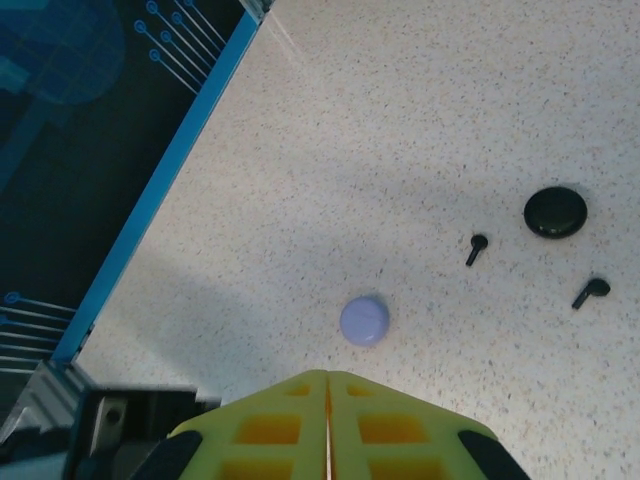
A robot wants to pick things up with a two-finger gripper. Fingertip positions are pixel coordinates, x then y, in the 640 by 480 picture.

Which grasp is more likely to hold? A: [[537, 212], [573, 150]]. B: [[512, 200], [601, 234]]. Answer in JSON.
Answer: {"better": "B", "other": "finger_hits_object"}

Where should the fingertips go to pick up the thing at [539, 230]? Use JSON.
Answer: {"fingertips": [[512, 214], [600, 220]]}

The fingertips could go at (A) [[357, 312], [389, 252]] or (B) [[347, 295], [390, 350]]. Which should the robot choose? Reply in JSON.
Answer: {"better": "B", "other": "finger_hits_object"}

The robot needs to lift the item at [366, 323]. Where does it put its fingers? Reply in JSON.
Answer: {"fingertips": [[351, 355], [382, 291]]}

